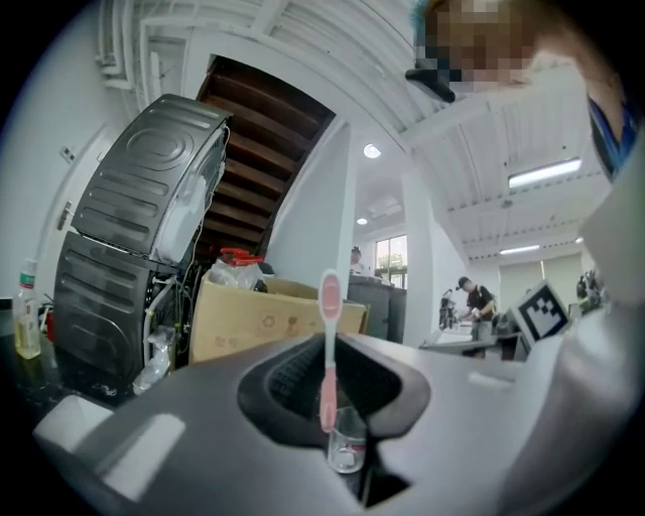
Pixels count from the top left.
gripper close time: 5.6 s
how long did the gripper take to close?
5.6 s
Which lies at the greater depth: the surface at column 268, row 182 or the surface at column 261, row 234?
The surface at column 261, row 234, I'd say.
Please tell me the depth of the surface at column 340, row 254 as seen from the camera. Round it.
I'd estimate 0.8 m.
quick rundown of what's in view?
There's a pink and white brush by a small clear cup, a cardboard box, stacked dark grey appliances, a bottle, a staircase, a black-and-white marker and some people.
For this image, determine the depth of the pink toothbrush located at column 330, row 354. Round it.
Depth: 0.1 m.
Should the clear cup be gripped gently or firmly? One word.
Gently
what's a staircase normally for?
It's for walking up or down between floors.
